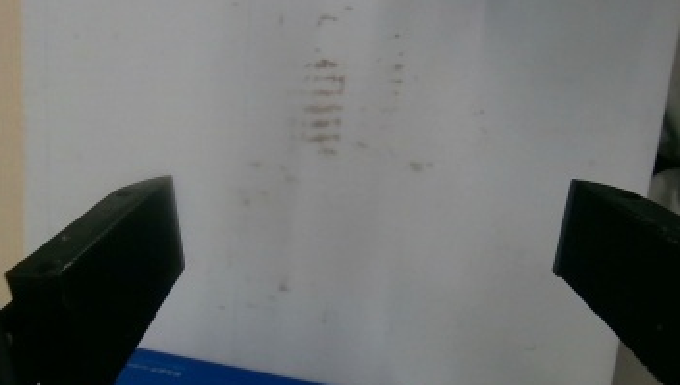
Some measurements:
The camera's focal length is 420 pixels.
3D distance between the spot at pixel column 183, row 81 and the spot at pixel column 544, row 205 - 11.5 inches
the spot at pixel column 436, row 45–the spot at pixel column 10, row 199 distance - 16.3 inches
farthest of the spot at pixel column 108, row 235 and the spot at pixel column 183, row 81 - the spot at pixel column 183, row 81
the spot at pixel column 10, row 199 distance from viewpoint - 15.4 inches
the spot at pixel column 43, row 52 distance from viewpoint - 13.4 inches
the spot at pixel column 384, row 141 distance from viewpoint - 12.5 inches
